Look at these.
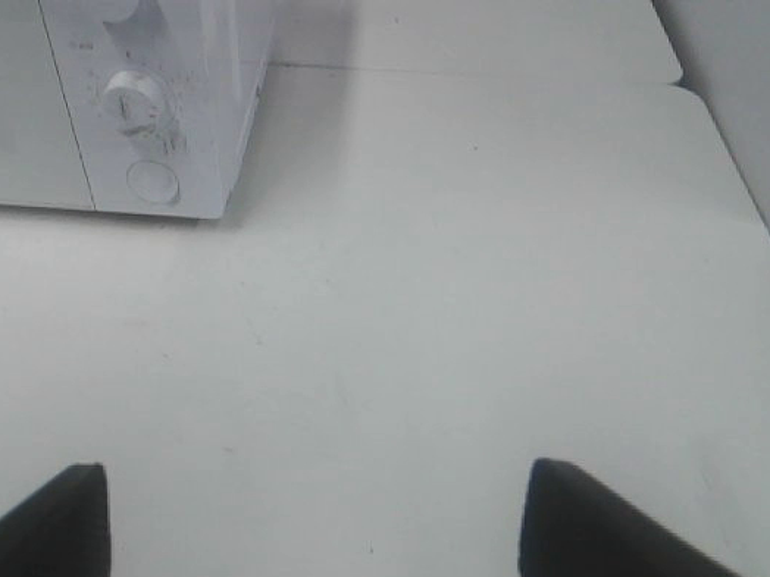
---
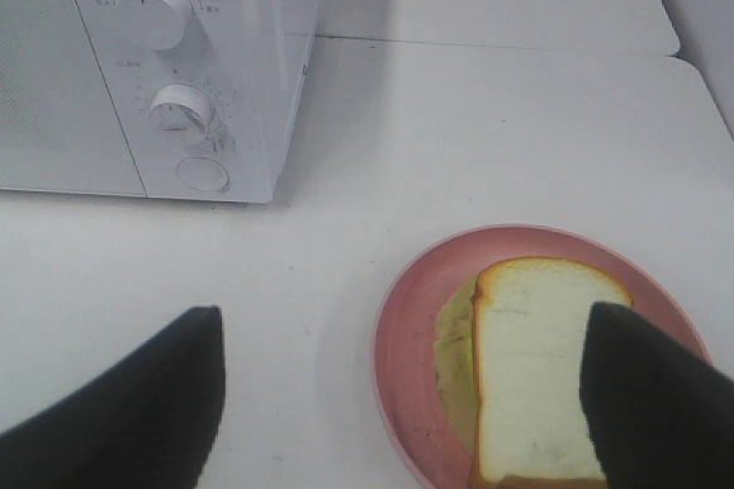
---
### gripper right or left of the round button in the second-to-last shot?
Right.

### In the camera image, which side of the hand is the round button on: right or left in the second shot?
Left.

